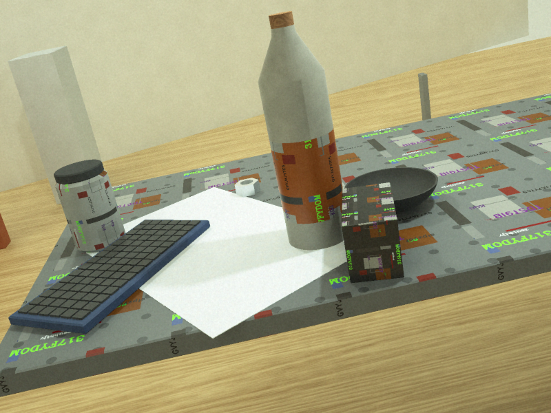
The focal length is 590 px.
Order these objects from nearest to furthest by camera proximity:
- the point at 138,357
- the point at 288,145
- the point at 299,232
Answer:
the point at 138,357 < the point at 288,145 < the point at 299,232

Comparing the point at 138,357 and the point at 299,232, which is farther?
the point at 299,232

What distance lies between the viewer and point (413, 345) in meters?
1.596

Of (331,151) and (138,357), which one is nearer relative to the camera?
(138,357)

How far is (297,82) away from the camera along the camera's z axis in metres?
0.734

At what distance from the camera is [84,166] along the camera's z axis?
3.079 feet

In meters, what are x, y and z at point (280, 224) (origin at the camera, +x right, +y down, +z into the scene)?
(0.008, 0.027, 0.924)

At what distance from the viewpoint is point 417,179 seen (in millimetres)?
935

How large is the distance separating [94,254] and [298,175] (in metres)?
0.381

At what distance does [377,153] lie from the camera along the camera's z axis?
1.160 m

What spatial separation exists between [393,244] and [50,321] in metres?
0.430

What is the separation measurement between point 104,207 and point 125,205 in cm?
21.5

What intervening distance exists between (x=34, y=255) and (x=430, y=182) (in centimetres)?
227.7

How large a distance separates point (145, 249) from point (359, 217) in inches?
13.76

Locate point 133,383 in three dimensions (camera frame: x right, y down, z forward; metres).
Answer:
(-0.397, 0.496, 1.670)

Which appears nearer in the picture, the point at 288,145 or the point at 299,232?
the point at 288,145

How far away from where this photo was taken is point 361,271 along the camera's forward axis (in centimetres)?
70.8

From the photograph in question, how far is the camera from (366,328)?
1707 millimetres

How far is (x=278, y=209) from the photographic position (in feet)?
3.220

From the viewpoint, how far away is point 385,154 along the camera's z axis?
1148 millimetres

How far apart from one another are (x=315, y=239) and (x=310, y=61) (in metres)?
0.237

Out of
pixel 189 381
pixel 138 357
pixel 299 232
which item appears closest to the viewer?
pixel 138 357

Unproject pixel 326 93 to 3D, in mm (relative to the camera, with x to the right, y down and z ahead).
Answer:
(66, -146, 768)
